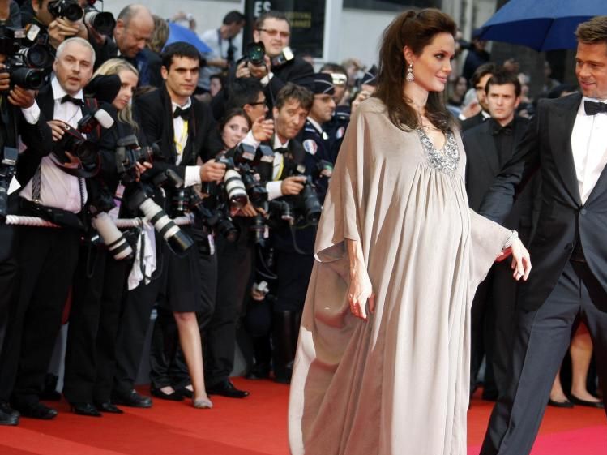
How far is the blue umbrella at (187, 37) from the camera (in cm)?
1093.8
